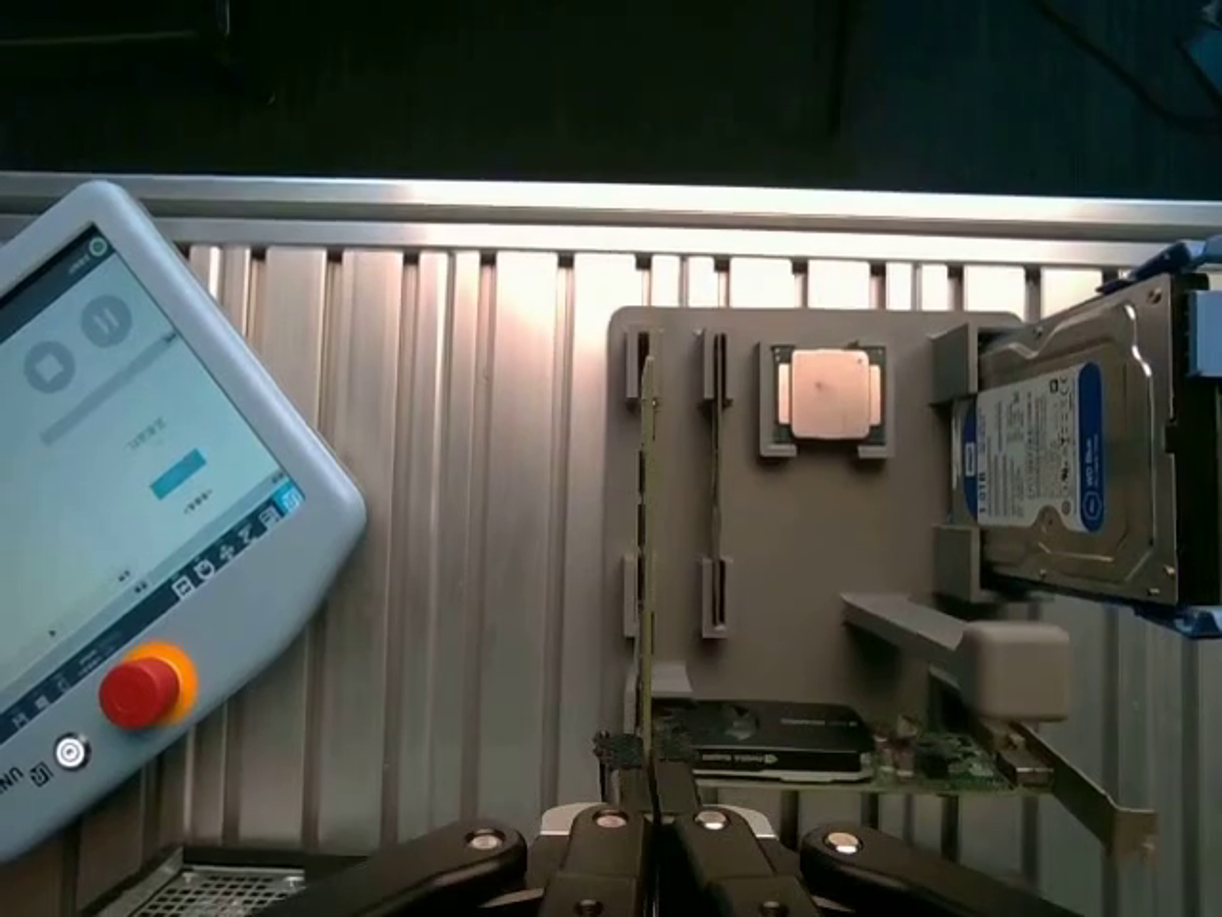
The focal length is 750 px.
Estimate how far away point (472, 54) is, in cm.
127.4
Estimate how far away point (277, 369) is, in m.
0.382
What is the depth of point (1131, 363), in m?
0.238
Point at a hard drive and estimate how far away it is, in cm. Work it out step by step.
Location: (1083, 430)
Edges: (1085, 302), (1085, 595)
Size in pixels = 595 - 302 = 293 px
Physical size ≈ 10.2 cm
Depth = focal length * physical size / size in pixels = 750 * 10.2 / 293 = 26.1 cm
